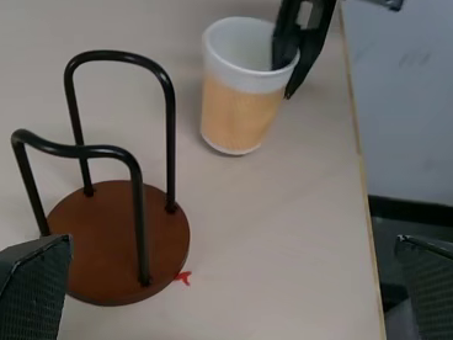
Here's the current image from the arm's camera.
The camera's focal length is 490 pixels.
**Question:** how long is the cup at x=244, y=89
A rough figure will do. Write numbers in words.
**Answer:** one hundred three millimetres

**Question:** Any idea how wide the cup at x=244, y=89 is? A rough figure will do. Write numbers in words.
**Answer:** sixty-one millimetres

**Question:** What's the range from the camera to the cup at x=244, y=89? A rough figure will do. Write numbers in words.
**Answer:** three hundred fifty-two millimetres

